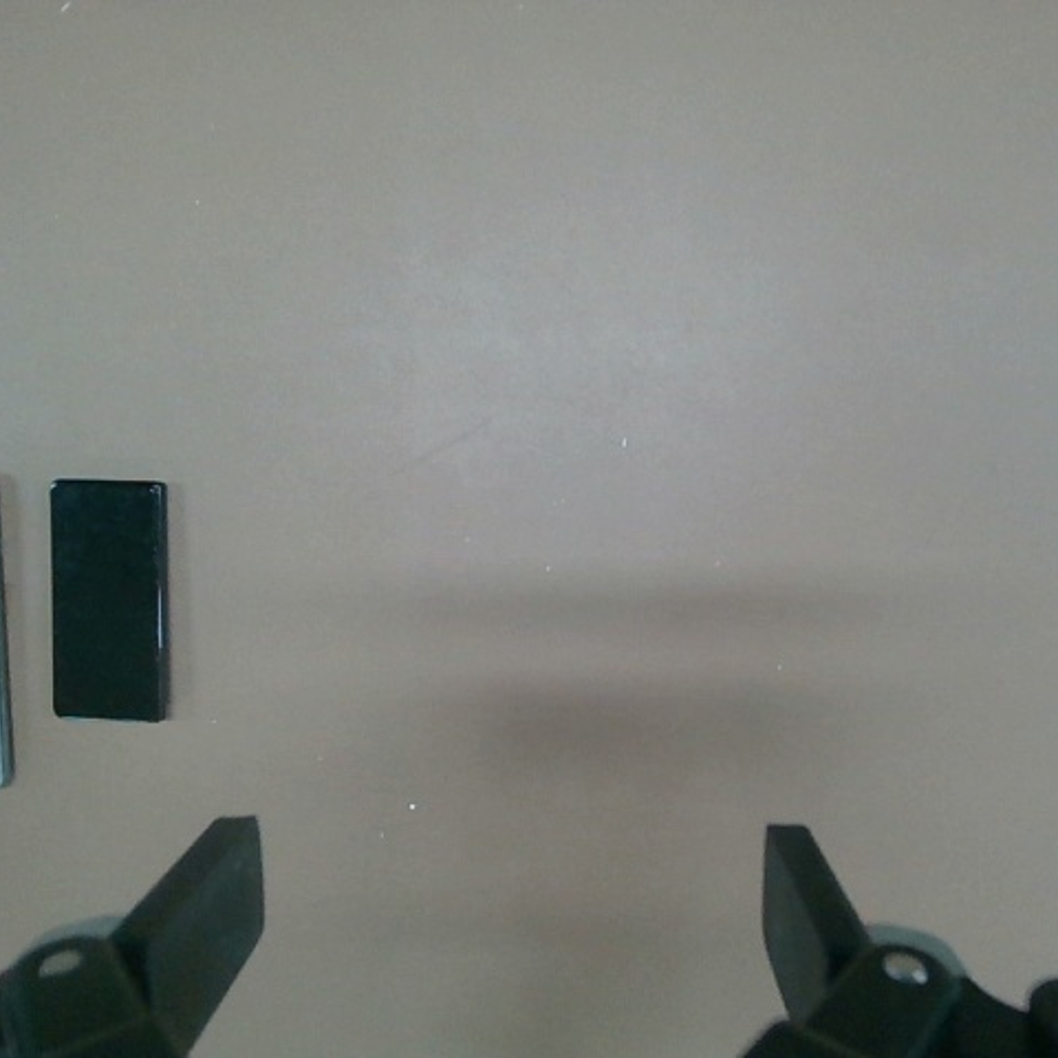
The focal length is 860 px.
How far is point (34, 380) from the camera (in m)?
0.539
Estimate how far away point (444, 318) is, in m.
0.533
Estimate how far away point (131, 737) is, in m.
0.562
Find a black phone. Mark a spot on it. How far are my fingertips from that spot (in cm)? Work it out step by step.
Where the fingertips would meet: at (522, 843), depth ≈ 16.4 cm
Black phone: at (111, 598), depth ≈ 54.6 cm
Forward = object depth - fingertip depth = 54.6 - 16.4 = 38.2 cm
Right of the fingertips ≈ -29.0 cm
Down from the fingertips ≈ -1.7 cm
Distance = √(forward² + right² + down²) = √(38.2² + (-29.0)² + (-1.7)²) = 48.0 cm
